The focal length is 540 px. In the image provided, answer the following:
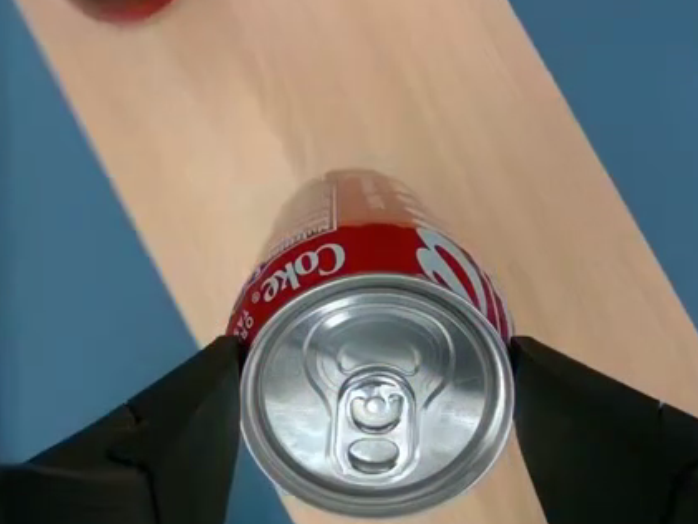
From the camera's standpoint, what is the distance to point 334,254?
0.100m

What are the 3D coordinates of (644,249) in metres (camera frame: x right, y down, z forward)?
(0.144, -0.006, 0.267)

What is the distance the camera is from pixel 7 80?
40.1 centimetres

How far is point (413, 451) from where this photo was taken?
0.103 m

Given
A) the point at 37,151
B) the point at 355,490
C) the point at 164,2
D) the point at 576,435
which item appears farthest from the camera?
the point at 37,151

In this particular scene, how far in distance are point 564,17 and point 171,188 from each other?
0.318 m

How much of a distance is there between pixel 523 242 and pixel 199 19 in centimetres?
19.0

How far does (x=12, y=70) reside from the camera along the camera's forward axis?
0.401 meters

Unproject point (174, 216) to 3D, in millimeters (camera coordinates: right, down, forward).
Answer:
(-83, -21, 250)

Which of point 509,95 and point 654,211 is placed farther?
point 654,211

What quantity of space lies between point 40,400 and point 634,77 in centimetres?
50.8

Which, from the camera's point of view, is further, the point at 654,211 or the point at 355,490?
the point at 654,211

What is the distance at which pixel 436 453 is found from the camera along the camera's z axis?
0.340 feet

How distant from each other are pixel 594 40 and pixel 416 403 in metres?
0.389

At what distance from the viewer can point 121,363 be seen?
40.5 centimetres

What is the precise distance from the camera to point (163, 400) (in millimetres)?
75

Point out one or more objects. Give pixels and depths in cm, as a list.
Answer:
- red Coke can (375, 400): 9.9 cm

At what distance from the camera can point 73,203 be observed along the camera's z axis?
39.5 cm
